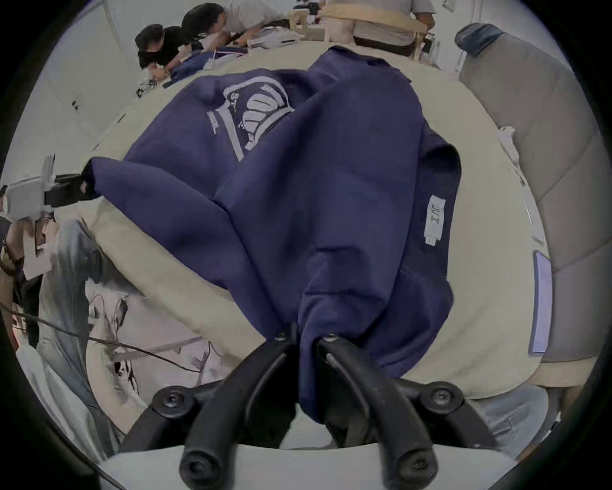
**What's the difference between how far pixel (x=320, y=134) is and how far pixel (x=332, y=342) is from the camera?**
About 64 mm

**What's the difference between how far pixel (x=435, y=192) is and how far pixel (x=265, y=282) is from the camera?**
About 23 mm

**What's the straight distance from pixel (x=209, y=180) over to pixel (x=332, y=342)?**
About 169 mm

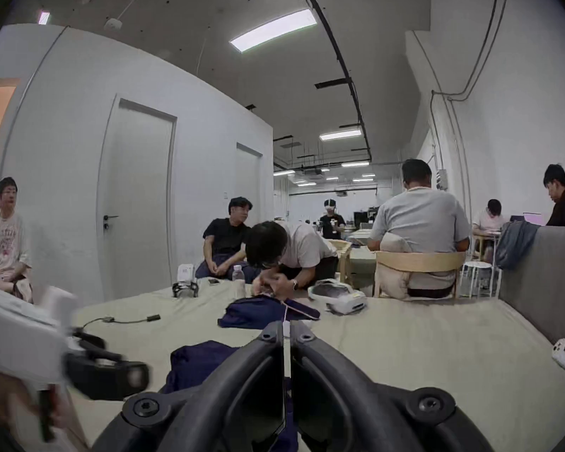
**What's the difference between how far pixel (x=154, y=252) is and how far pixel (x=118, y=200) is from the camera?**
About 379 mm

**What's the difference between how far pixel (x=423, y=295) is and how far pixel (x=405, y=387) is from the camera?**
About 543 mm

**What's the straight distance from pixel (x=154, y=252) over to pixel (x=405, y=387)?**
About 2408 mm

